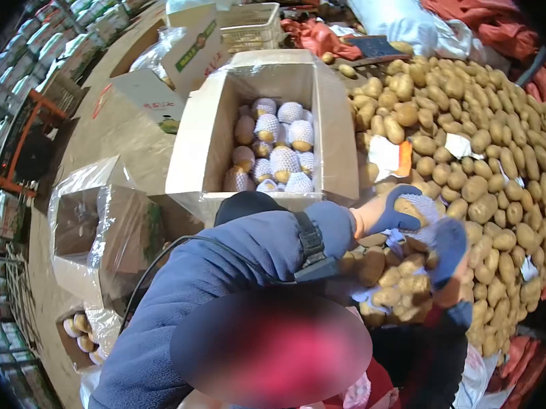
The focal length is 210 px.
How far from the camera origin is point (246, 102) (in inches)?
27.41

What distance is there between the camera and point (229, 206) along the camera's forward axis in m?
0.412

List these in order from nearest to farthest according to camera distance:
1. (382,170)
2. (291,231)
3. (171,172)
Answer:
(291,231), (171,172), (382,170)

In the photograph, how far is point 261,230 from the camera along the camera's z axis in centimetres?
29.2

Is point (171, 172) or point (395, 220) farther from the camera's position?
point (171, 172)

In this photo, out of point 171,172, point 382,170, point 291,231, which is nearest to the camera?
point 291,231

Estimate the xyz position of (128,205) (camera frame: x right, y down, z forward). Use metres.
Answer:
(-0.479, -0.001, 0.574)

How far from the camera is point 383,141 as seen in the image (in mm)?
685

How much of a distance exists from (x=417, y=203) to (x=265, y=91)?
1.992 feet

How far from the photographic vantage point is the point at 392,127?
0.644 meters

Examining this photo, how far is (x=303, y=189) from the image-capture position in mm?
591

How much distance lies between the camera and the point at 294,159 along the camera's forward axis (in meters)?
0.646

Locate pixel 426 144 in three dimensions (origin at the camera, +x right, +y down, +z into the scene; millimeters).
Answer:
(569, -226, 600)

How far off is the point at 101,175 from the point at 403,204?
868mm

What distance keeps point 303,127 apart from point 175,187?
442mm

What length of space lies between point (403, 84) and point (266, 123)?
64.7cm

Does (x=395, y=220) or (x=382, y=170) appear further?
(x=382, y=170)

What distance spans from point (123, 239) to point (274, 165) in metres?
0.549

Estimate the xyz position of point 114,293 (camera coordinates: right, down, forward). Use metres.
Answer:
(-0.549, 0.306, 0.520)

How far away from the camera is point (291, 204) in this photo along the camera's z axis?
48.5 cm

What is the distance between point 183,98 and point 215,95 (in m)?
0.202

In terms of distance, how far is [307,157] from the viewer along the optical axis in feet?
2.207
